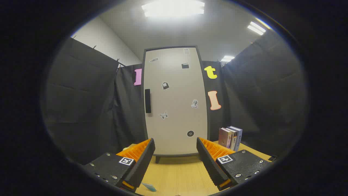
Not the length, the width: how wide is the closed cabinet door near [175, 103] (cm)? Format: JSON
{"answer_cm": 33.1}
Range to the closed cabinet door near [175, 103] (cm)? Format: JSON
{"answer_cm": 46.6}
